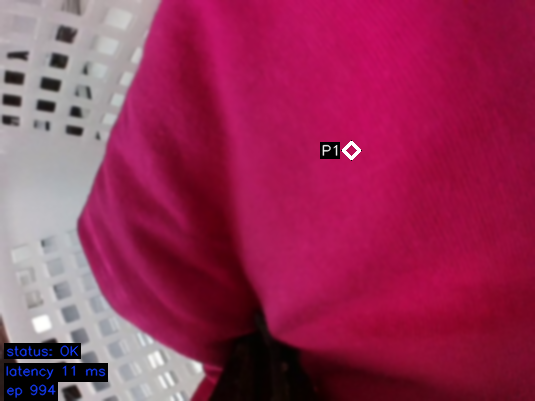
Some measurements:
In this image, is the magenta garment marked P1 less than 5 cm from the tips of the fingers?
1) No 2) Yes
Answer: 1) No
